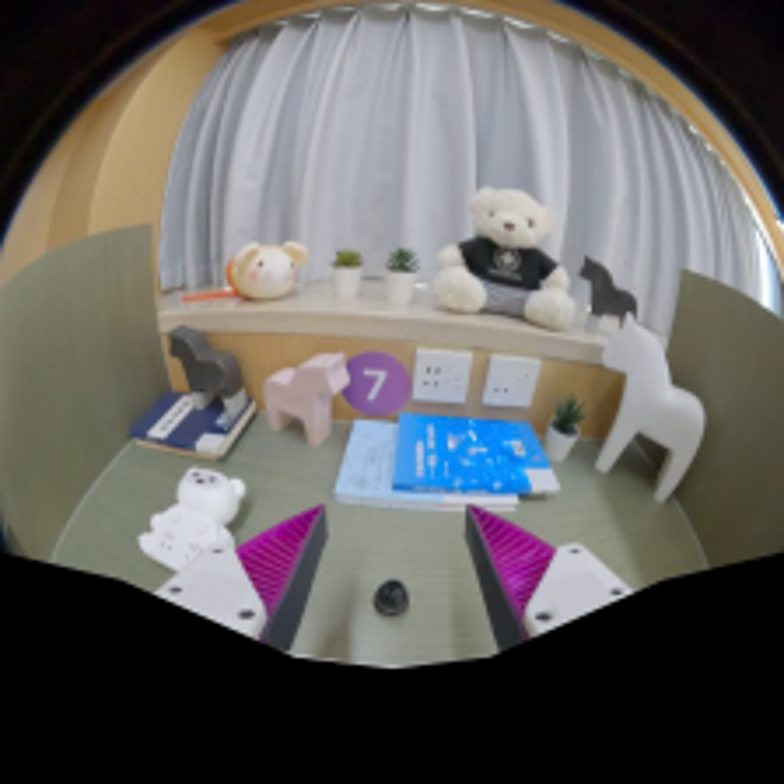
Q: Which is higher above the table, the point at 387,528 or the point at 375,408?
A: point at 375,408
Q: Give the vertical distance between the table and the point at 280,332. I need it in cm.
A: 16.0
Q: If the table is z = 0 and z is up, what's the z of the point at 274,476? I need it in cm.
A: 0.0
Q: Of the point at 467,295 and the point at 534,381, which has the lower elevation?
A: point at 534,381
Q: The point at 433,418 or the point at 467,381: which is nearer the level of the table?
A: point at 433,418
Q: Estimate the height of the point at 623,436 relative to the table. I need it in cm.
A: 7.9
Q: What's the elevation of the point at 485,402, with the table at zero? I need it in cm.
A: 6.5
